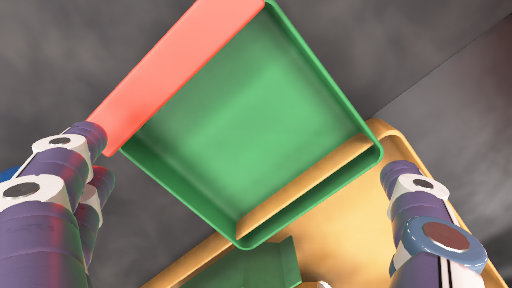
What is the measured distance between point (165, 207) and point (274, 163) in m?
0.102

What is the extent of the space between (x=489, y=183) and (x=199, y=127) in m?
0.252

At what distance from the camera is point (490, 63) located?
184 mm

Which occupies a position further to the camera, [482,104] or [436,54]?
[482,104]

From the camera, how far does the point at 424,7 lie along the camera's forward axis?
163 mm

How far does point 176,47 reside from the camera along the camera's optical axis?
0.403 feet

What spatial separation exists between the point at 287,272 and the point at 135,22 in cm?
21.1

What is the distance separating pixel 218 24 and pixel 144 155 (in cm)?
10.6

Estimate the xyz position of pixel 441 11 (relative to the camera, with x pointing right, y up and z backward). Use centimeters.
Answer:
(11.8, 8.4, -16.5)

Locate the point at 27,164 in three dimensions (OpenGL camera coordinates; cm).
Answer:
(-7.0, -0.6, -7.9)

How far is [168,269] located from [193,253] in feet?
0.116

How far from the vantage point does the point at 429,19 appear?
16.6 centimetres

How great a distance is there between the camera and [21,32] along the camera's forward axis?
0.164 metres

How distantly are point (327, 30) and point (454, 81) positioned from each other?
4.13 inches

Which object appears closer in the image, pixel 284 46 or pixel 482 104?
pixel 284 46

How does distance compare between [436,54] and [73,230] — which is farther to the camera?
[436,54]

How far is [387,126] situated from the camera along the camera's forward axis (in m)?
0.176

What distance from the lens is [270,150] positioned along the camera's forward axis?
19.4 cm

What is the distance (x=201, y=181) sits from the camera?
0.668 ft

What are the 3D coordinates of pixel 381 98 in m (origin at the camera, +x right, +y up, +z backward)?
(0.091, 0.033, -0.186)

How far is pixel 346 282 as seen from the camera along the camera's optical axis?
26.7 cm

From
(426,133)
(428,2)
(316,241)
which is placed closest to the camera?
(428,2)

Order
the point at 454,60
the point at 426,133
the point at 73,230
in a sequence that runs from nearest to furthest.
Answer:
the point at 73,230 < the point at 454,60 < the point at 426,133
